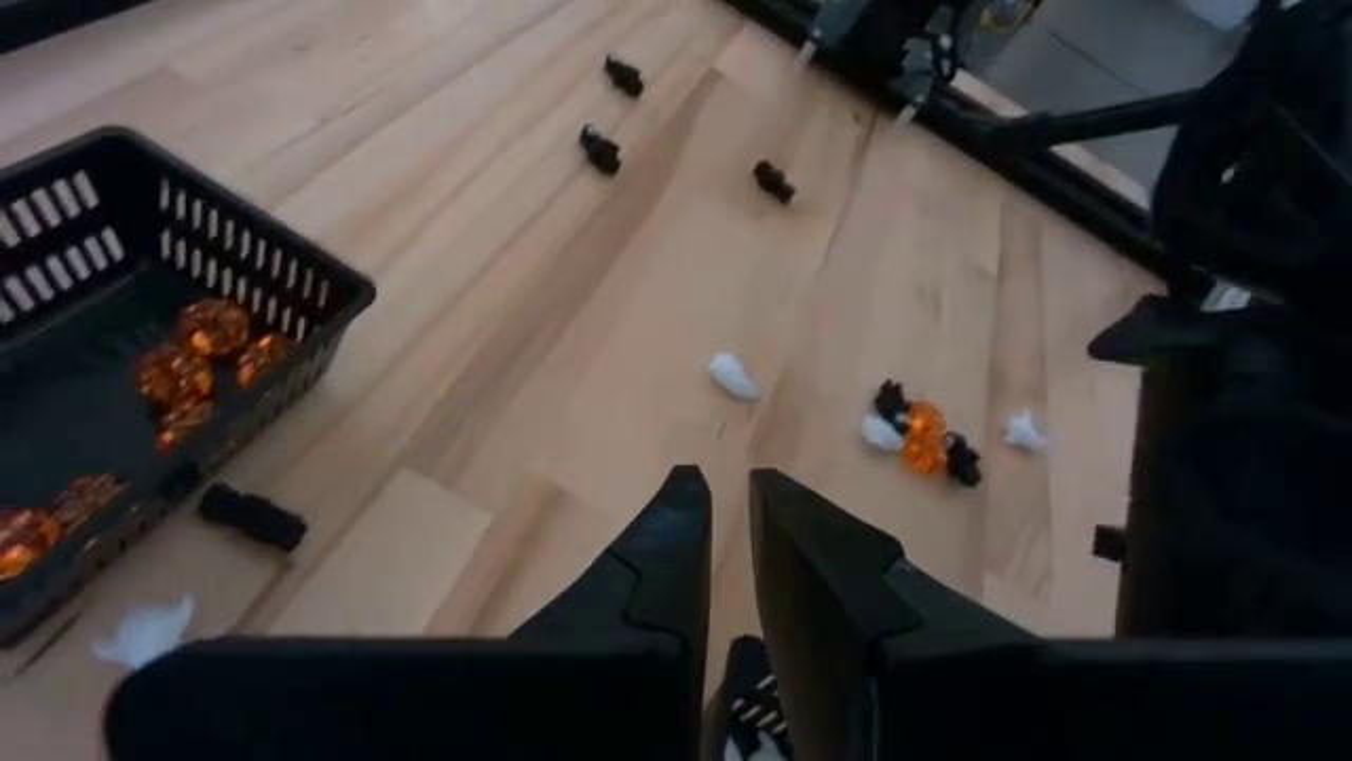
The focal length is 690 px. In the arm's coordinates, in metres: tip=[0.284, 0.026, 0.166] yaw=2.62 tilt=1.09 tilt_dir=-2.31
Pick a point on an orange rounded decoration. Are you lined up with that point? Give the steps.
Orange rounded decoration: pixel (214, 320)
Spot straight below the gripper: (517, 744)
Error right in the picture ≈ -0.142 m
Error up in the picture ≈ 0.132 m
Picture right, in the arm's axes = (cos(yaw), sin(yaw)) = (cos(2.62), sin(2.62)) = (-0.867, 0.498)
Picture up, in the arm's axes = (-sin(yaw), cos(yaw)) = (-0.498, -0.867)
Move = error right × picture right + error up × picture up = -0.142 × (-0.867, 0.498) + 0.132 × (-0.498, -0.867) = (0.057, -0.185) m
Target = tip + move = (0.284, 0.026) + (0.057, -0.185) = (0.341, -0.159) m
Distance to move = √(0.057² + (-0.185)²) = 0.194 m
Lined up (within 0.02 m)? 0.194 ≥ 0.02, so no
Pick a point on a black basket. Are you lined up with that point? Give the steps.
Black basket: pixel (134, 239)
Spot straight below the gripper: (517, 744)
Error right in the picture ≈ -0.179 m
Error up in the picture ≈ 0.155 m
Picture right, in the arm's axes = (cos(yaw), sin(yaw)) = (cos(2.62), sin(2.62)) = (-0.867, 0.498)
Picture up, in the arm's axes = (-sin(yaw), cos(yaw)) = (-0.498, -0.867)
Move = error right × picture right + error up × picture up = -0.179 × (-0.867, 0.498) + 0.155 × (-0.498, -0.867) = (0.078, -0.224) m
Target = tip + move = (0.284, 0.026) + (0.078, -0.224) = (0.362, -0.198) m
Distance to move = √(0.078² + (-0.224)²) = 0.237 m
Lined up (within 0.02 m)? 0.237 ≥ 0.02, so no
